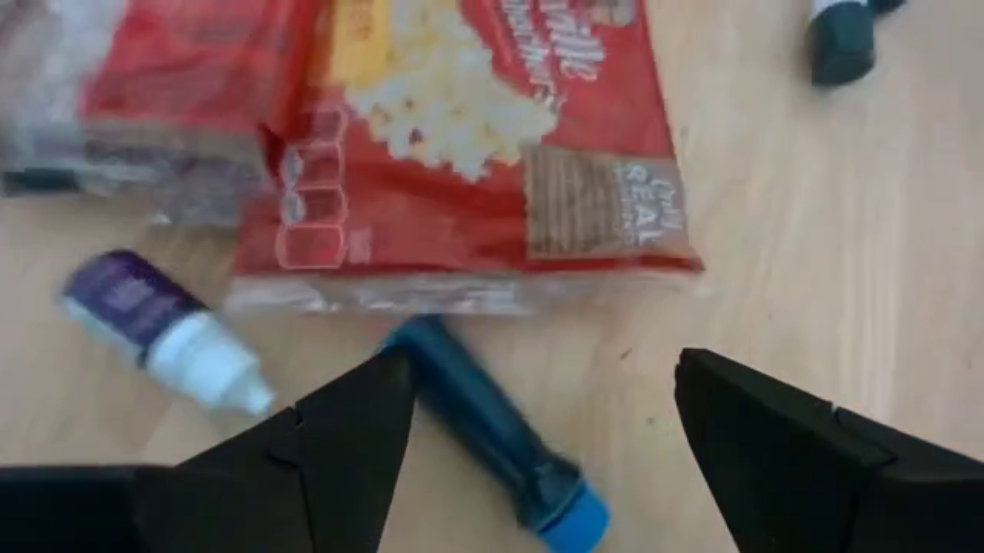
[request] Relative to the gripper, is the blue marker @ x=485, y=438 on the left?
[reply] Yes.
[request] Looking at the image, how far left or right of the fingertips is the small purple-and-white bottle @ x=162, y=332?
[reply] 8.1 cm to the left.
